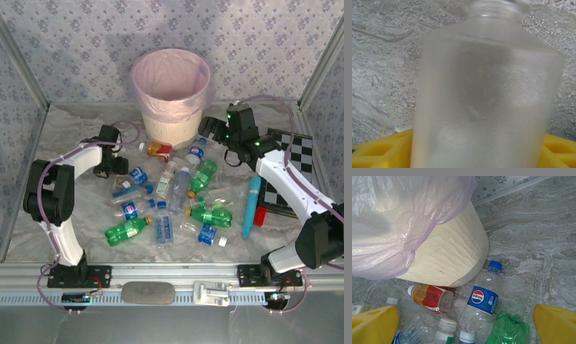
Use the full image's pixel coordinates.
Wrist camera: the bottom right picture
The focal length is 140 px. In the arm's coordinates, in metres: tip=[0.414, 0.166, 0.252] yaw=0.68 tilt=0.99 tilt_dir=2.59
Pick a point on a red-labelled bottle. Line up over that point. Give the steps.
Red-labelled bottle: pixel (430, 296)
Spot straight below the gripper: (513, 320)
Offset right in the image ≈ -0.178 m
Offset up in the image ≈ 0.058 m
Image right, in the arm's axes = (cos(yaw), sin(yaw)) = (cos(0.68), sin(0.68)) = (0.778, 0.629)
Image up, in the arm's axes = (-sin(yaw), cos(yaw)) = (-0.629, 0.778)
Move = offset right × image right + offset up × image up = -0.178 × (0.778, 0.629) + 0.058 × (-0.629, 0.778) = (-0.175, -0.067) m
New position = tip + move = (0.414, 0.166) + (-0.175, -0.067) = (0.239, 0.099) m
Distance to move = √((-0.175)² + (-0.067)²) = 0.187 m
Already lined up (within 0.02 m)? 0.187 ≥ 0.02, so no
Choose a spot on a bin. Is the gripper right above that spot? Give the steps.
Bin: pixel (446, 260)
Spot straight below the gripper: (513, 320)
Offset right in the image ≈ -0.074 m
Offset up in the image ≈ 0.092 m
Image right, in the arm's axes = (cos(yaw), sin(yaw)) = (cos(0.68), sin(0.68)) = (0.778, 0.629)
Image up, in the arm's axes = (-sin(yaw), cos(yaw)) = (-0.629, 0.778)
Move = offset right × image right + offset up × image up = -0.074 × (0.778, 0.629) + 0.092 × (-0.629, 0.778) = (-0.115, 0.025) m
New position = tip + move = (0.414, 0.166) + (-0.115, 0.025) = (0.299, 0.191) m
Distance to move = √((-0.115)² + 0.025²) = 0.118 m
Lined up (within 0.02 m)? 0.118 ≥ 0.02, so no
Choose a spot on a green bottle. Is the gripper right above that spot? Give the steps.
Green bottle: pixel (507, 328)
Spot straight below the gripper: (513, 320)
Offset right in the image ≈ -0.011 m
Offset up in the image ≈ -0.013 m
Image right, in the arm's axes = (cos(yaw), sin(yaw)) = (cos(0.68), sin(0.68)) = (0.778, 0.629)
Image up, in the arm's axes = (-sin(yaw), cos(yaw)) = (-0.629, 0.778)
Move = offset right × image right + offset up × image up = -0.011 × (0.778, 0.629) + (-0.013) × (-0.629, 0.778) = (0.000, -0.017) m
New position = tip + move = (0.414, 0.166) + (0.000, -0.017) = (0.414, 0.149) m
Distance to move = √(0.000² + (-0.017)²) = 0.017 m
Lined up (within 0.02 m)? 0.017 < 0.02, so yes
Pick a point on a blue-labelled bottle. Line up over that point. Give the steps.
Blue-labelled bottle: pixel (482, 298)
Spot straight below the gripper: (513, 320)
Offset right in the image ≈ -0.050 m
Offset up in the image ≈ 0.042 m
Image right, in the arm's axes = (cos(yaw), sin(yaw)) = (cos(0.68), sin(0.68)) = (0.778, 0.629)
Image up, in the arm's axes = (-sin(yaw), cos(yaw)) = (-0.629, 0.778)
Move = offset right × image right + offset up × image up = -0.050 × (0.778, 0.629) + 0.042 × (-0.629, 0.778) = (-0.065, 0.001) m
New position = tip + move = (0.414, 0.166) + (-0.065, 0.001) = (0.349, 0.167) m
Distance to move = √((-0.065)² + 0.001²) = 0.065 m
Already lined up (within 0.02 m)? 0.065 ≥ 0.02, so no
